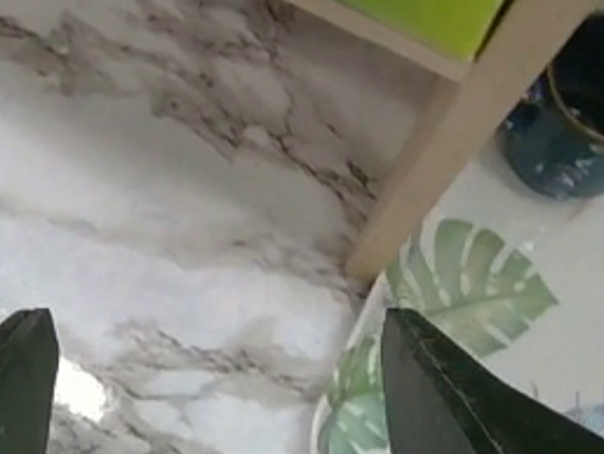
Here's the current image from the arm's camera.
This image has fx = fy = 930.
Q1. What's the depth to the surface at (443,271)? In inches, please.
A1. 17.3 in

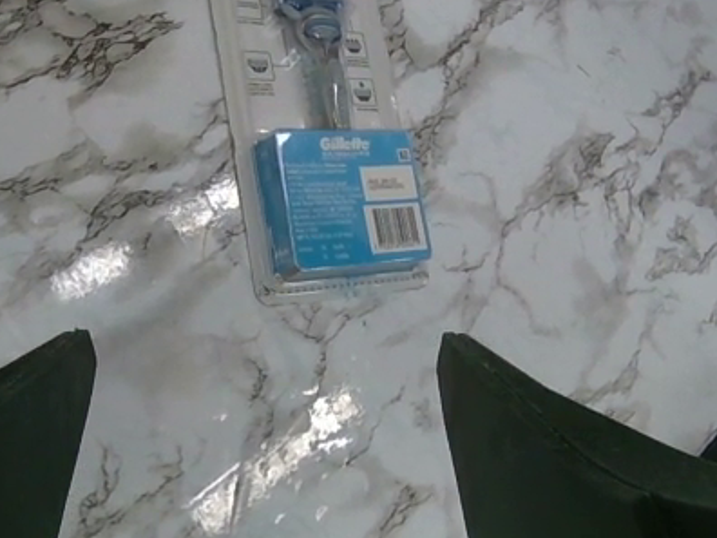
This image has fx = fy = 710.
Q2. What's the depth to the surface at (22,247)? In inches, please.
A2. 11.3 in

